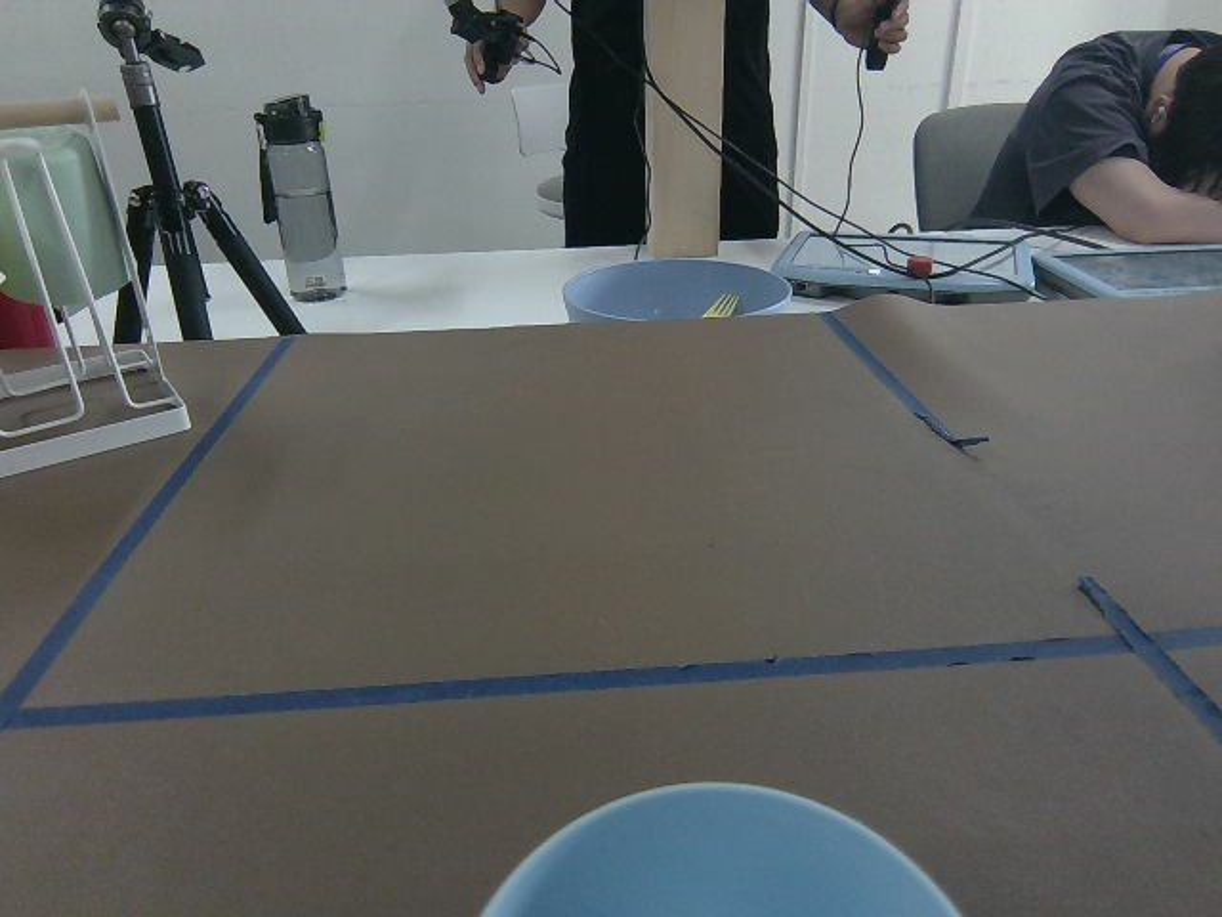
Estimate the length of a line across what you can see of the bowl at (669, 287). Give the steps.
Actual span ≈ 19.5 cm
Edges: (563, 296), (784, 282)
Apparent span = √((784 − 563)² + (296 − 282)²) = 221 px
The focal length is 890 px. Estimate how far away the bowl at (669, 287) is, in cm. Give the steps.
Depth = focal length × actual span ÷ apparent span = 890 × 19.5 ÷ 221 = 78.5 cm
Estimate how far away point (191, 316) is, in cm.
74.4
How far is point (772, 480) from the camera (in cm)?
44.1
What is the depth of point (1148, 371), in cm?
55.8
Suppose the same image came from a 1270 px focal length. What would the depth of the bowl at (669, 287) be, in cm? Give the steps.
Depth = focal length × actual span ÷ apparent span = 1270 × 19.5 ÷ 221 = 112.1 cm
